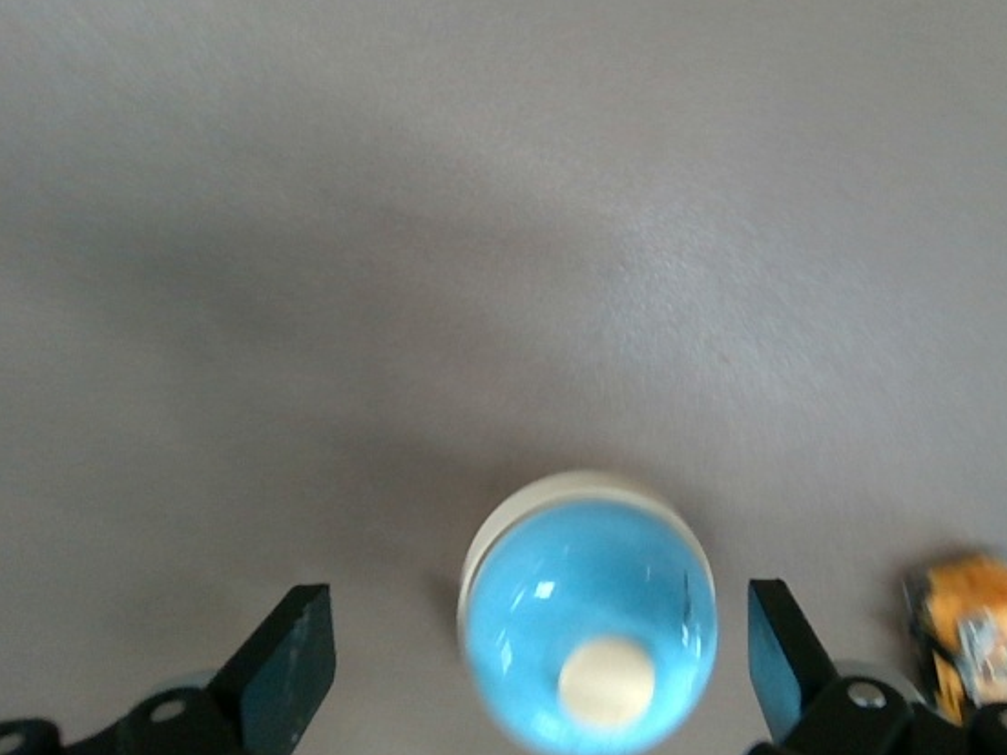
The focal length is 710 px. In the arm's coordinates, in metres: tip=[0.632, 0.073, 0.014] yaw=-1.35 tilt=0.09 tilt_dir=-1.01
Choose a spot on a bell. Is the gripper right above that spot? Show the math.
Bell: at (586, 628)
Spot straight below the gripper: (539, 593)
Gap right in the image: about 0.008 m
Gap up in the image: about 0.001 m
Image right, in the arm's axes = (cos(yaw), sin(yaw)) = (cos(-1.35), sin(-1.35)) = (0.219, -0.976)
Image up, in the arm's axes = (-sin(yaw), cos(yaw)) = (0.976, 0.219)
Move = gap right * image right + gap up * image up = 0.008 * (0.219, -0.976) + 0.001 * (0.976, 0.219) = (0.003, -0.008) m
Target = tip + move = (0.632, 0.073) + (0.003, -0.008) = (0.635, 0.065) m
Distance to move = sqrt(0.003^2 + (-0.008)^2) = 0.009 m
Lined up (within 0.02 m)? 0.009 < 0.02, so yes
